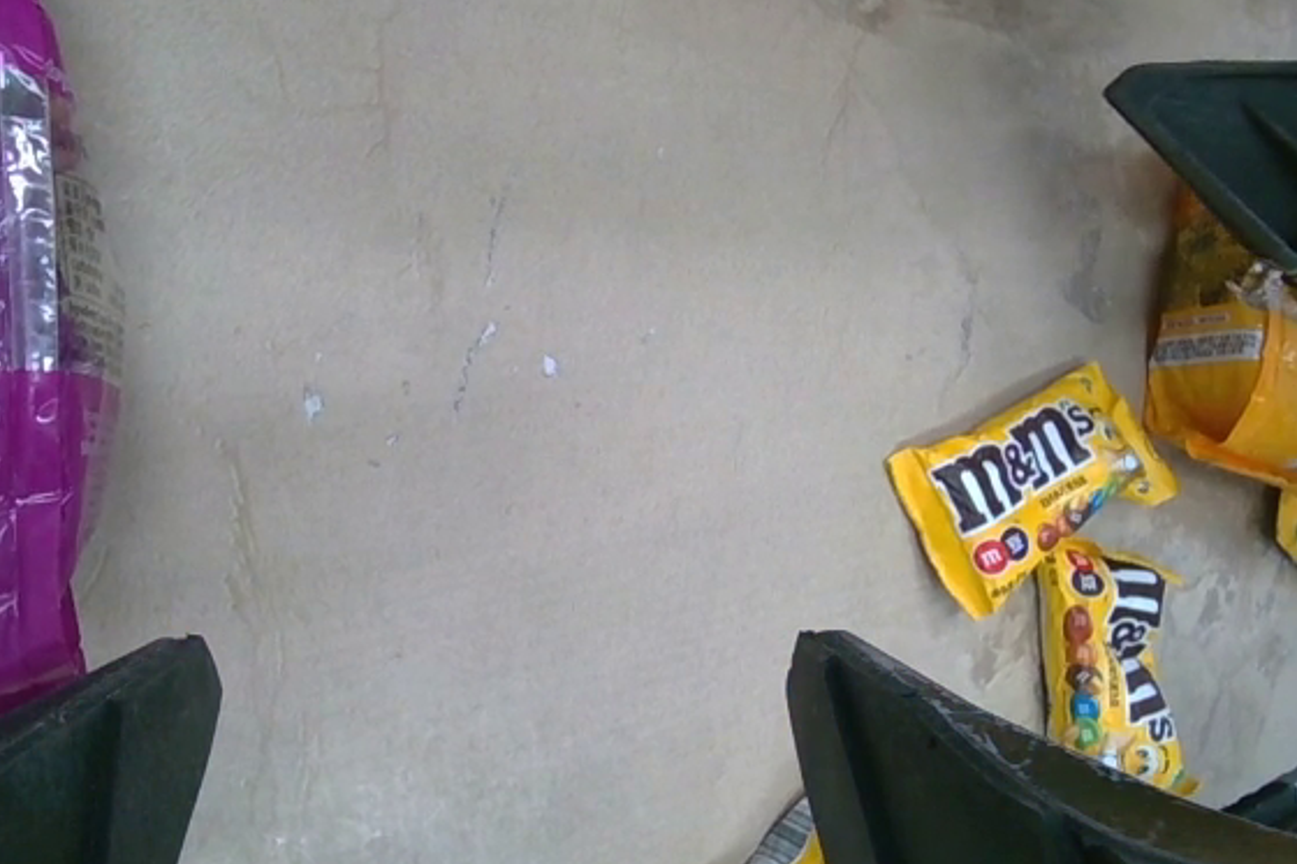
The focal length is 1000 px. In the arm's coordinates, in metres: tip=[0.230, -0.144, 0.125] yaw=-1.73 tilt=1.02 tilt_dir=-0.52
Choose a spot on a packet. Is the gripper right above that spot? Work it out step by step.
Packet: at (1001, 487)
Where the gripper would land: (291, 623)
Gap right in the image ≈ 0.250 m
Gap up in the image ≈ 0.045 m
Image right, in the arm's axes = (cos(yaw), sin(yaw)) = (cos(-1.73), sin(-1.73)) = (-0.159, -0.987)
Image up, in the arm's axes = (-sin(yaw), cos(yaw)) = (0.987, -0.159)
Move = gap right × image right + gap up × image up = 0.250 × (-0.159, -0.987) + 0.045 × (0.987, -0.159) = (0.005, -0.254) m
Target = tip + move = (0.230, -0.144) + (0.005, -0.254) = (0.235, -0.398) m
Length of the move = √(0.005² + (-0.254)²) = 0.254 m
Lined up (within 0.02 m)? 0.254 ≥ 0.02, so no
